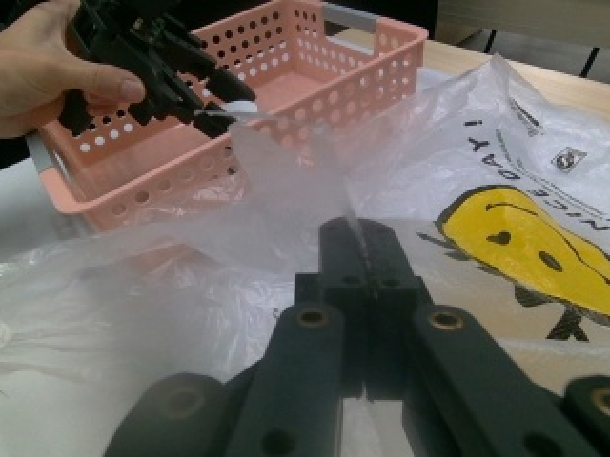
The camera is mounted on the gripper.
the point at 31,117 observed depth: 11.7 inches.
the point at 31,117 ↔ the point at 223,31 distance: 8.3 inches.
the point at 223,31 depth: 16.8 inches.
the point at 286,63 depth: 19.2 inches.
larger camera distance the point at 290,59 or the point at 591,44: The point at 591,44.
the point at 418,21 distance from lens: 48.6 inches.
